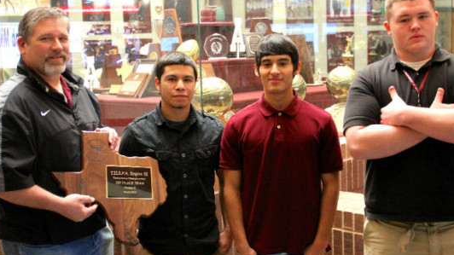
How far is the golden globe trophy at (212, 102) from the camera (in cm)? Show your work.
Edges: (195, 86), (232, 105)
Actual size: about 22.7 cm
Size in pixels = sqrt((232 - 195)^2 + (105 - 86)^2) = 42 px
Focal length: about 610 px
Distance = focal length * actual size / size in pixels = 610 * 22.7 / 42 = 329.7 cm
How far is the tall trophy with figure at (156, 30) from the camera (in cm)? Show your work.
Edges: (160, 6), (143, 55)
Actual size: about 32.2 cm
Size in pixels = sqrt((160 - 143)^2 + (55 - 6)^2) = 52 px
Distance = focal length * actual size / size in pixels = 610 * 32.2 / 52 = 377.7 cm
